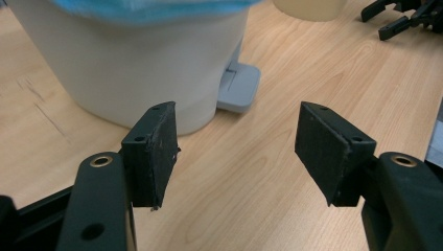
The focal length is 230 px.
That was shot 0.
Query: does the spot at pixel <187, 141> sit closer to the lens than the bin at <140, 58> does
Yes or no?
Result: no
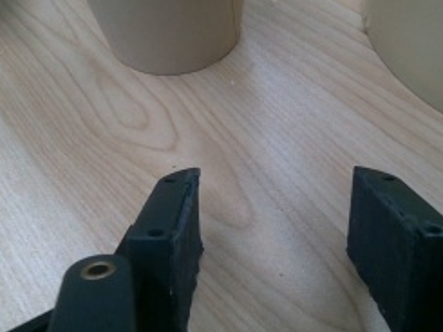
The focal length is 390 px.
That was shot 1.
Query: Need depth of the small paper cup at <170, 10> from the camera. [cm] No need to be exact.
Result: 12
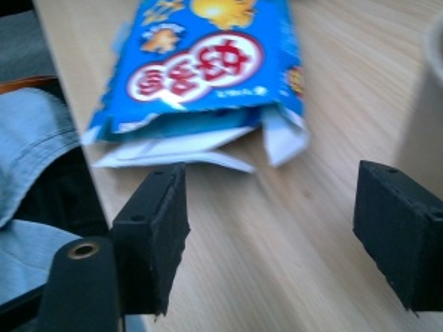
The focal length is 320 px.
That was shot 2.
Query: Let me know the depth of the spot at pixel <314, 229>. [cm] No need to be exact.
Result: 15
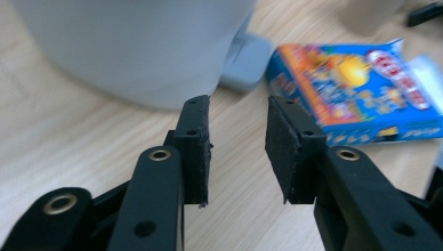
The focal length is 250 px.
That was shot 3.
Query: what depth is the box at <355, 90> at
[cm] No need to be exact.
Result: 22
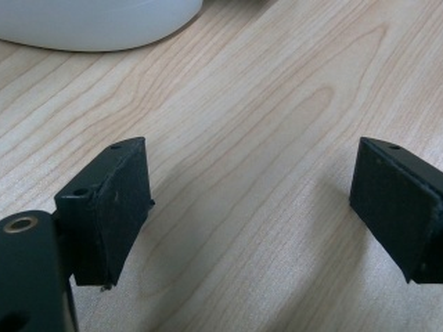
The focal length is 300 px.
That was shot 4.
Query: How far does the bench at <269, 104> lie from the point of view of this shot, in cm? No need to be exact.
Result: 12
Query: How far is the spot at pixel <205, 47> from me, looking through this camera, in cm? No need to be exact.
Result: 14
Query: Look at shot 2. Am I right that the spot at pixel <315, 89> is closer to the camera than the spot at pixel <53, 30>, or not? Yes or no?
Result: yes
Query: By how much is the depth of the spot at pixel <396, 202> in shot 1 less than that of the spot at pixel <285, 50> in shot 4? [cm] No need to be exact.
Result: 6
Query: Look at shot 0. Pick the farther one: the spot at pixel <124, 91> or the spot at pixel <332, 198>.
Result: spot at pixel <124, 91>
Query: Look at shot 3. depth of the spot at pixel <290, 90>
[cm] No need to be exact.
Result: 21
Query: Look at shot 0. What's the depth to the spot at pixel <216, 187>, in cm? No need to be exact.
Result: 20
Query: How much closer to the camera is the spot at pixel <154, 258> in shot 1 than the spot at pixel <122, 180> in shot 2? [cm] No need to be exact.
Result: 12
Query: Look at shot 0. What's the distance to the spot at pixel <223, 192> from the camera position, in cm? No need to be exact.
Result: 20
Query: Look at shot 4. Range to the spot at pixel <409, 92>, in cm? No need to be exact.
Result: 12
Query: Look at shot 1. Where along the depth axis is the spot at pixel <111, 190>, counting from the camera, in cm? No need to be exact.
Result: 12
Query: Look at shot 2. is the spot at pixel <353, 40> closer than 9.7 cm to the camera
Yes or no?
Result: no
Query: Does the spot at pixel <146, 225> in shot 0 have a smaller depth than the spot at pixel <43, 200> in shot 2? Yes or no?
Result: yes
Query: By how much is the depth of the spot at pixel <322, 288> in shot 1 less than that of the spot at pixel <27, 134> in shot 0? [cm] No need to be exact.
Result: 12
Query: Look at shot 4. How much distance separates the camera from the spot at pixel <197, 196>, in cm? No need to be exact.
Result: 11
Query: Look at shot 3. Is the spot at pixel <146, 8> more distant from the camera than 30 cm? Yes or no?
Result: no
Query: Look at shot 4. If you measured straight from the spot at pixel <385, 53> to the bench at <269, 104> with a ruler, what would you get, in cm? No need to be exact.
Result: 6
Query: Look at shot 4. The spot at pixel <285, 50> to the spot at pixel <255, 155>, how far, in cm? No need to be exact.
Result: 6
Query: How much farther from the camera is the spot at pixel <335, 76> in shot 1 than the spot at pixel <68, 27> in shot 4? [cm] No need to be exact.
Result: 2
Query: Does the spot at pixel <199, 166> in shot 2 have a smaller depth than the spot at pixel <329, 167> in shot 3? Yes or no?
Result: no
